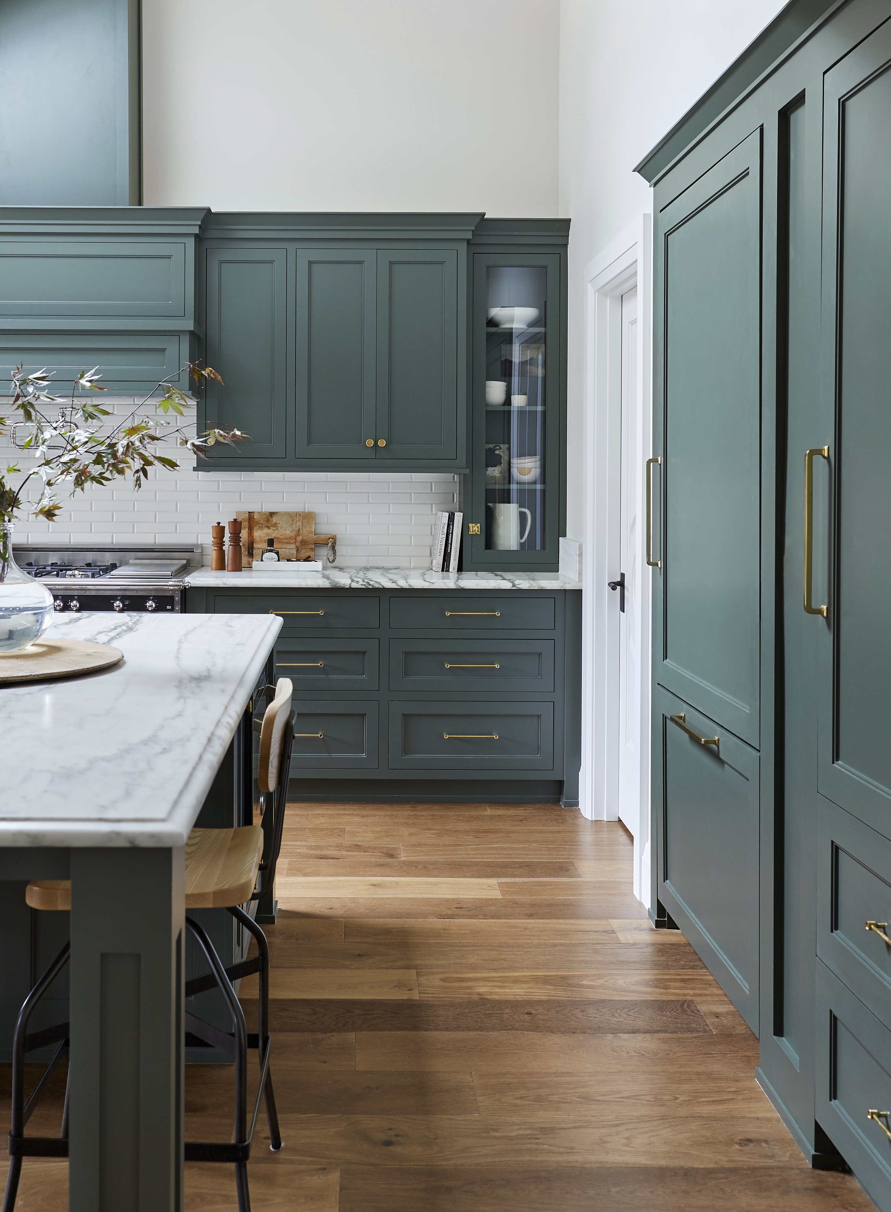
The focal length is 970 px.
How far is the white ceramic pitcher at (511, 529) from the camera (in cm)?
443.8
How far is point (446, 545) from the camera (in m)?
4.477
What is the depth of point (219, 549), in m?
4.539
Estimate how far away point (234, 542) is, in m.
4.508
